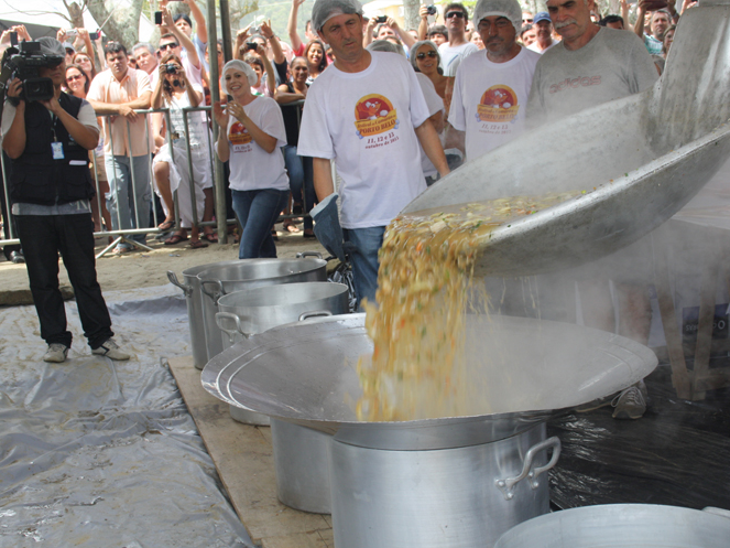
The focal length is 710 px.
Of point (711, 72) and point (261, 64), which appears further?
point (261, 64)

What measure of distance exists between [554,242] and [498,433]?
1.38 feet

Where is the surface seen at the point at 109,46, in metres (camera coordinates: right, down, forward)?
(-2.54, -2.25, 7.10)

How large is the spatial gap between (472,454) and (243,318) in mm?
1492

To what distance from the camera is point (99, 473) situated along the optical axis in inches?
109

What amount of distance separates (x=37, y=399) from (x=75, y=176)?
1.19 metres

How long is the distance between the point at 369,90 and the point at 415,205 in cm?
104

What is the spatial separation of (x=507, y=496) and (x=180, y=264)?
5.60 metres

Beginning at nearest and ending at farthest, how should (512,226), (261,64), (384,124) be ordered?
(512,226)
(384,124)
(261,64)

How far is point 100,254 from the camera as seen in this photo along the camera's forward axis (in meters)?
7.32

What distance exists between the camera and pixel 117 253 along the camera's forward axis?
7518 mm

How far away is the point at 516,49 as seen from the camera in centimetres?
346

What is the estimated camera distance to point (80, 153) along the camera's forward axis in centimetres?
392

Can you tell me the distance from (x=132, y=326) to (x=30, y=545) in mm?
2640

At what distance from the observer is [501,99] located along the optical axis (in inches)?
135

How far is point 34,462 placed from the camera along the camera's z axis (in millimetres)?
2859

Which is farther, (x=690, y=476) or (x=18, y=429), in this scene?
(x=18, y=429)

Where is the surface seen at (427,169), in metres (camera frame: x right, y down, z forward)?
(0.38, -0.64, 4.36)

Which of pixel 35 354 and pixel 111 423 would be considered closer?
pixel 111 423

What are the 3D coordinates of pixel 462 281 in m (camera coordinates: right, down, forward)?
(0.23, 0.02, 1.70)

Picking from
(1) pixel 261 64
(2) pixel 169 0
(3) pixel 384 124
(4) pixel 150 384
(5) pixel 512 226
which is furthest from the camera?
(2) pixel 169 0

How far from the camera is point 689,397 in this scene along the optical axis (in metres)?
3.04

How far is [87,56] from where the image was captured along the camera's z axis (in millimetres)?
8018
